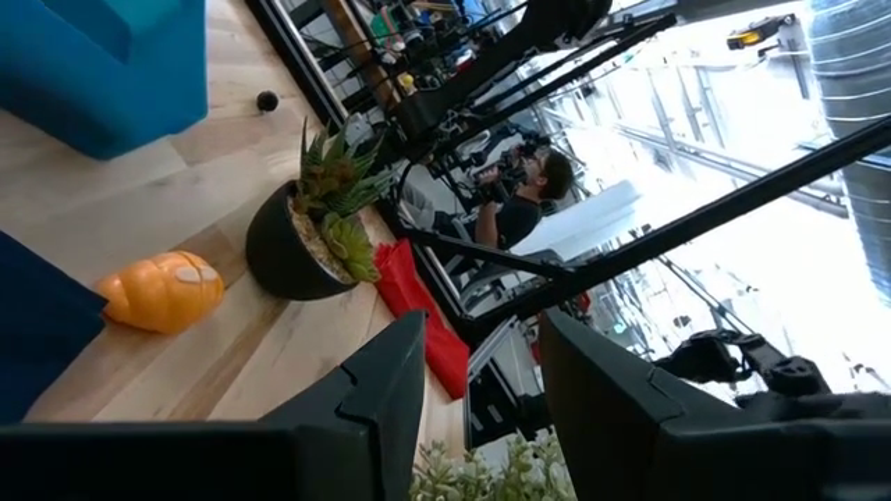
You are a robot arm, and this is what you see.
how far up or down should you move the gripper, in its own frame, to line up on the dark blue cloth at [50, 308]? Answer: 34 millimetres down
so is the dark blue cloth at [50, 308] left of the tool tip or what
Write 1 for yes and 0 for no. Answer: 1
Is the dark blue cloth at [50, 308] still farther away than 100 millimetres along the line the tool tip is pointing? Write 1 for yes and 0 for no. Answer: 0
